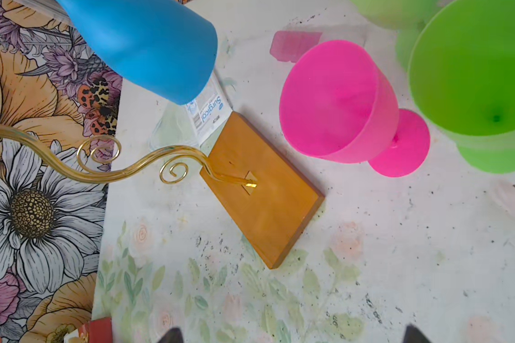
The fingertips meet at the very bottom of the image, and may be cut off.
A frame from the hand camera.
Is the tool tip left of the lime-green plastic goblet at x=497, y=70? Yes.
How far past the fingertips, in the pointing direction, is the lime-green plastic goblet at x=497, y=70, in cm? About 17.1 centimeters, forward only.
